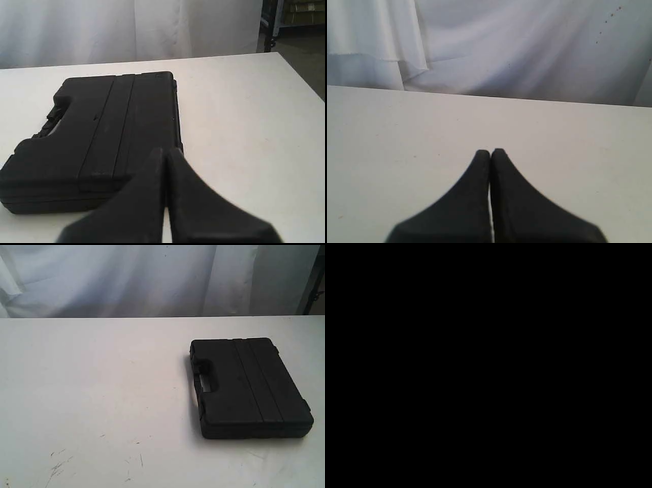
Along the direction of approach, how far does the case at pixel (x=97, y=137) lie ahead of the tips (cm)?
20.2 centimeters
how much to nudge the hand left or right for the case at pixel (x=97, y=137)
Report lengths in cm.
left: 8.6 centimeters
